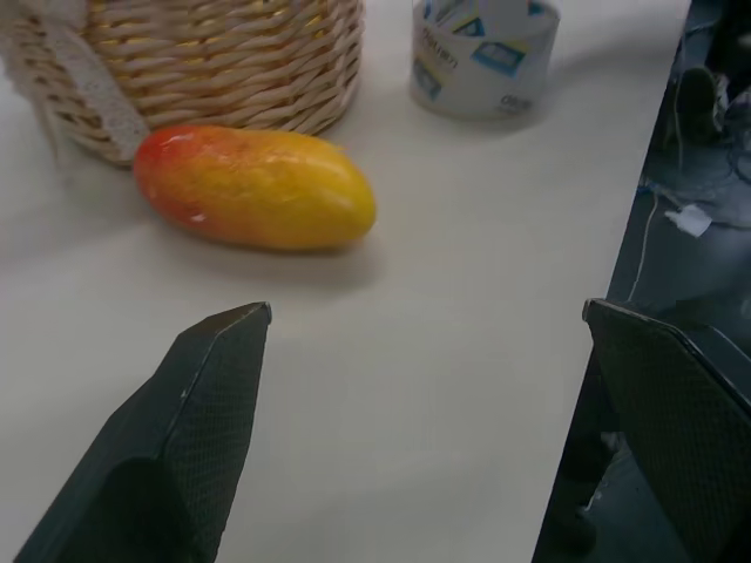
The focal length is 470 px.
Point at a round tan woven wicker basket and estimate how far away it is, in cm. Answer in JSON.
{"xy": [212, 65], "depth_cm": 20.5}
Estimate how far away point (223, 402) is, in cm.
7.3
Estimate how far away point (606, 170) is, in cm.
25.9
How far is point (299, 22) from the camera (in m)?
0.211
